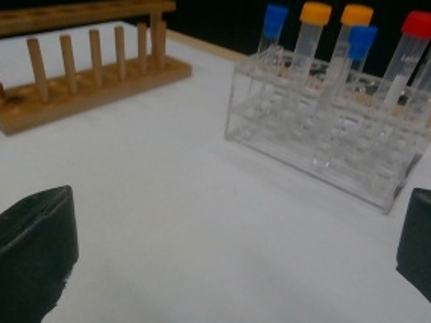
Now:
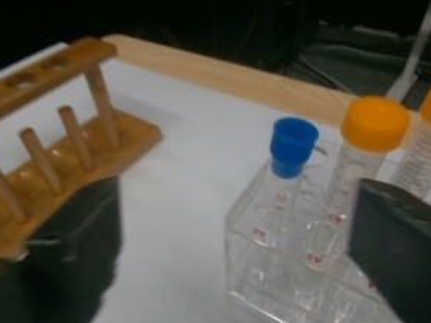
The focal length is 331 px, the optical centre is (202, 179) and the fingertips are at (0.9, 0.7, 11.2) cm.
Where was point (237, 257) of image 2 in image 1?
[239, 98]
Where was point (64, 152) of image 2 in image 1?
[132, 65]
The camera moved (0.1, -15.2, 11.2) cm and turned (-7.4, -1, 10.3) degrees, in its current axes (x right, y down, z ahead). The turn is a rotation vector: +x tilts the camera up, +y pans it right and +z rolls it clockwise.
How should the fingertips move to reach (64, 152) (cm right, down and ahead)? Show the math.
In image 1: (132, 65)
Lens distortion: small
With the camera's turn undone = (132, 65) rotated by (7.4, 1, -10.3) degrees = (110, 30)
Parallax in y = 30 - 152 = -122 px
Pixels from centre = 30 - 179 = -149 px
Depth = (focal length × move down - pixels from centre × move ahead) / parallax = (331 × (-15.2) - (-149) × 11.2) / (-122) = (-5031.2 - (-1668.8)) / (-122) = -3362.4 / (-122) = 27.6 cm
Right of the camera = (x - centre x) × depth / focal length = (64 - 202) × 27.6 / 331 = -11.5 cm
Down from the camera = (y - centre y) × depth / focal length = (152 - 179) × 27.6 / 331 = -2.3 cm
Offset = (right, down, depth) - fingertips = (-11.5, -2.3, 27.6) - (0.9, 0.7, 11.2) = (-12.4, -3.0, 16.4) cm
Between the fingers? no
